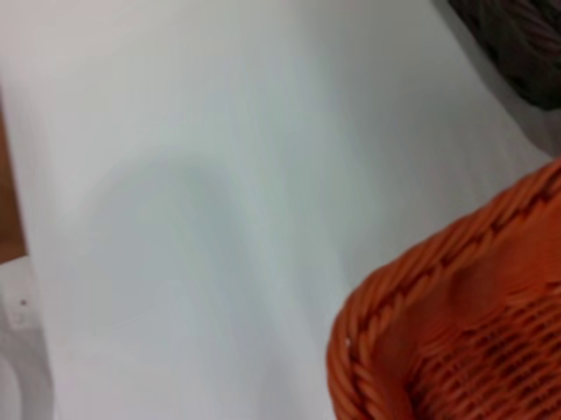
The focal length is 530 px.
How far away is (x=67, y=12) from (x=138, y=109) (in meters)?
0.079

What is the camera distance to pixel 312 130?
11.33 inches

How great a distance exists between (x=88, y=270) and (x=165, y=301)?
43 mm

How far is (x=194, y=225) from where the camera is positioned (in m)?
0.275

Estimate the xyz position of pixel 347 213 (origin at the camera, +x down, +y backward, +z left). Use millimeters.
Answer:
(1, -274, -32)

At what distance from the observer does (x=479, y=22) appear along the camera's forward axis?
0.270 m

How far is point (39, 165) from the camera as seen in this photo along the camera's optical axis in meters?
0.288

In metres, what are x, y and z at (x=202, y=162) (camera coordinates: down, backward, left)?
(-0.026, -0.285, 0.045)

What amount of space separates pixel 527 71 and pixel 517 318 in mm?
115

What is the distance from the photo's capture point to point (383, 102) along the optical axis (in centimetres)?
29.1

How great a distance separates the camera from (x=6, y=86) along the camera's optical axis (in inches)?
11.91

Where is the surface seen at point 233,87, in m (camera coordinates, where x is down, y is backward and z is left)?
(-0.069, -0.297, 0.030)

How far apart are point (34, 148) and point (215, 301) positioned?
0.131 m

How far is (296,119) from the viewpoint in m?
0.290

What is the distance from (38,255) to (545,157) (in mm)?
266

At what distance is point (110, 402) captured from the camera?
0.251 meters

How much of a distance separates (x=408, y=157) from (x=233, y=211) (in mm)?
96

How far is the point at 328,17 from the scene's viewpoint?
30.8cm
